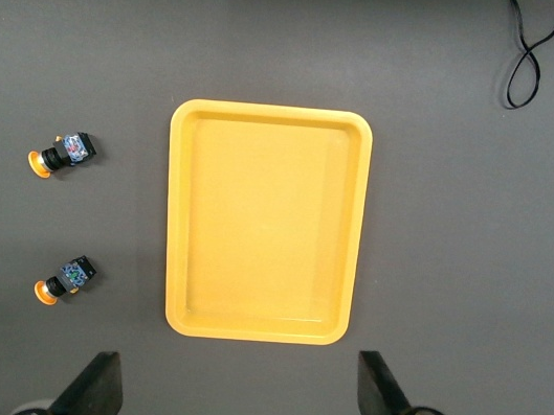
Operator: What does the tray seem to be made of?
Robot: Smooth, glossy plastic
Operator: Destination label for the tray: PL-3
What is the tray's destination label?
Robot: The tray's destination label is PL-3.
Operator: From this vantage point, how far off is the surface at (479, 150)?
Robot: approximately 0.578 m
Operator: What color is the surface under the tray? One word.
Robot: Gray
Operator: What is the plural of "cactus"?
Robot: The plural of "cactus" is "cacti" or "cactuses".
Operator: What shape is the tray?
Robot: Rectangle with rounded corners
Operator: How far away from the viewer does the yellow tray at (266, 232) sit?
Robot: approximately 0.584 m
